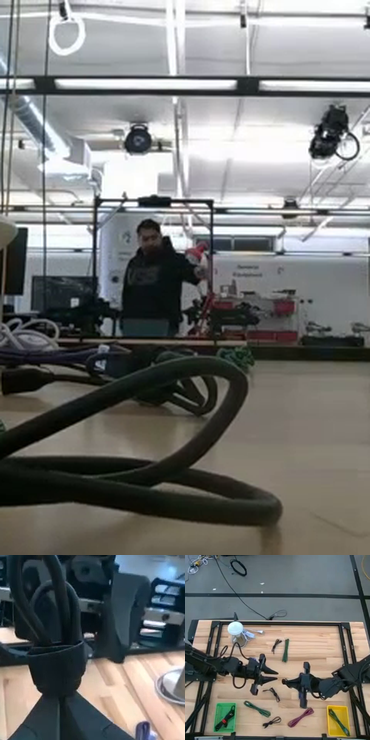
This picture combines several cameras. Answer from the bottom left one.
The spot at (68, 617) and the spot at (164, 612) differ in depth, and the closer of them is the spot at (68, 617).
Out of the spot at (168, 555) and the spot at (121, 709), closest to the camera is the spot at (121, 709).
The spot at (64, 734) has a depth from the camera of 87 mm.
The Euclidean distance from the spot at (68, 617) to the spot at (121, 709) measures 491 mm.
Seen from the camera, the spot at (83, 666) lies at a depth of 103 mm.
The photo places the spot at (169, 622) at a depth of 228 mm.
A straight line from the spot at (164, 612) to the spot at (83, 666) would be 136 mm long.
